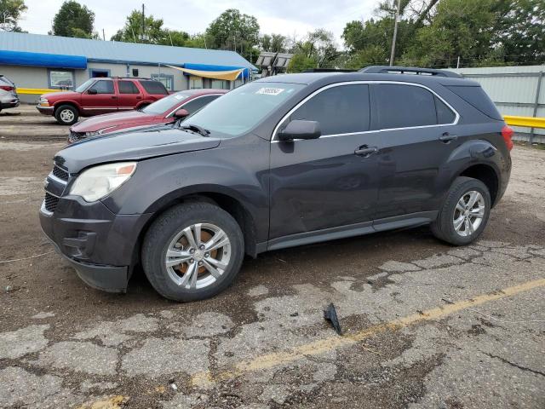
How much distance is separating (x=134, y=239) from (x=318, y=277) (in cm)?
170

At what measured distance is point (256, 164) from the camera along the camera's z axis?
3629 mm

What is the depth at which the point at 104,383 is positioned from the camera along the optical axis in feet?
8.27

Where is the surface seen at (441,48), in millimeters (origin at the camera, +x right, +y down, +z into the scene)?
(15054, -13916, 40312)

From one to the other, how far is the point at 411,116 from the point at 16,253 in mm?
4094

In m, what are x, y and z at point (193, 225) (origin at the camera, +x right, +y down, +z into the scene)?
(-0.59, 0.16, 3.37)

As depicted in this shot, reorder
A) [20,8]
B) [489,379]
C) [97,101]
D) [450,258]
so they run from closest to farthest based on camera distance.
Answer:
[489,379], [450,258], [97,101], [20,8]

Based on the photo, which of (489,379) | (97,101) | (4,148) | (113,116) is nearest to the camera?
(489,379)

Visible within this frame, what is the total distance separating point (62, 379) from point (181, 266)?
3.81 ft

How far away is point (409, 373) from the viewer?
2.71 metres

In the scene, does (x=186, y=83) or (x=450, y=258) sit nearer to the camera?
(x=450, y=258)

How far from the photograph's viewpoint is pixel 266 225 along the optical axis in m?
3.72

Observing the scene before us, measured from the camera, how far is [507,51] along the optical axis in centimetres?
4266

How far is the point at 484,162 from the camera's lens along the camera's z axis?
16.2 ft

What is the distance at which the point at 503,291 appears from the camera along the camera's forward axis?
3.90 meters

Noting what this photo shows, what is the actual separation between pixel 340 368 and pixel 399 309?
98 centimetres

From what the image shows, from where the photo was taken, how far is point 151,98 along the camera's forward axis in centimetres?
1700

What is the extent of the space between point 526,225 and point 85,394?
570 centimetres

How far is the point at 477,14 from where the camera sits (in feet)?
133

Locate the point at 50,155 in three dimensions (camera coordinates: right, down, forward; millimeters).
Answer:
(-4985, -1100, 10172)

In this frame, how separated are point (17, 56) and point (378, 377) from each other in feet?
105

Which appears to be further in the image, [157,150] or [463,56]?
[463,56]

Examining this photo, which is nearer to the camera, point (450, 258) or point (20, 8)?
point (450, 258)
